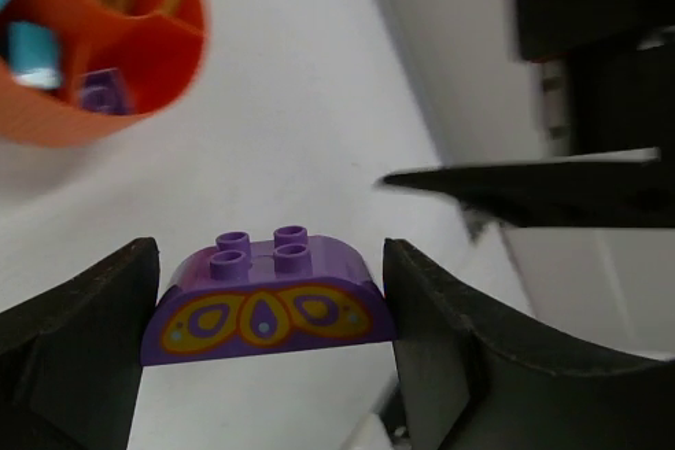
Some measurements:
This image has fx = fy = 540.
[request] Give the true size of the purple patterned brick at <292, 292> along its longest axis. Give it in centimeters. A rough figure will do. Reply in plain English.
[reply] Roughly 5 cm at its longest.
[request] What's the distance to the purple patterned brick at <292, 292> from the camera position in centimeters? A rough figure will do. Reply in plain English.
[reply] It's 12 cm away.
